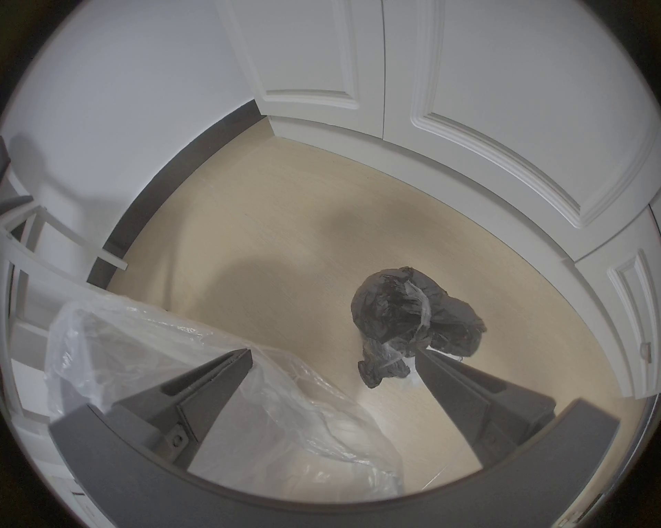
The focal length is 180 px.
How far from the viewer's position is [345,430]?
0.194 metres

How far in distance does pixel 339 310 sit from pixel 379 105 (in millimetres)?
337

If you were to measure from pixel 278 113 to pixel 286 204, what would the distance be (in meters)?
0.278

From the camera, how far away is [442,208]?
31.0 cm

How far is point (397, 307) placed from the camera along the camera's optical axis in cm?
11.5

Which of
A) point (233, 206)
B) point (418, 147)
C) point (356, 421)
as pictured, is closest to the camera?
point (356, 421)

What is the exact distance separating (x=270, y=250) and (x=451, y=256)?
327mm

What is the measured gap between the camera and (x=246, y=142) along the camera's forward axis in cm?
52.2

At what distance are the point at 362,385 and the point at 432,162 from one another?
37.1cm

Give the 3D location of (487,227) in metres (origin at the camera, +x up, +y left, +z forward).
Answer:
(0.075, -0.303, 0.271)

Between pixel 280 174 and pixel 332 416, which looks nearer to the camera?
pixel 332 416

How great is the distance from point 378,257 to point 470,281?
165 mm

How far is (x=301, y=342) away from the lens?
0.254 meters

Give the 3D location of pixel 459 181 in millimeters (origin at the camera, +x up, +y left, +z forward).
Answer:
(146, -220, 246)

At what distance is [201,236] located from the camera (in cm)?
37.1

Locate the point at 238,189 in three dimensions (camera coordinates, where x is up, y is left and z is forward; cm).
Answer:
(20.4, 24.4, 41.5)

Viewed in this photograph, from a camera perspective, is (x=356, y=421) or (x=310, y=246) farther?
(x=310, y=246)

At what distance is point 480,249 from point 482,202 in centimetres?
8.5

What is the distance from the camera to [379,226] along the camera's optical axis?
12.28 inches

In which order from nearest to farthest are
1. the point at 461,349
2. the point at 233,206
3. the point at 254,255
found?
the point at 461,349
the point at 254,255
the point at 233,206

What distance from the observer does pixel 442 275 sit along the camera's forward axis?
26.2 centimetres

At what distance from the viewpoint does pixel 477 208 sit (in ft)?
0.848

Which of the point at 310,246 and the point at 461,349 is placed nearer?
the point at 461,349
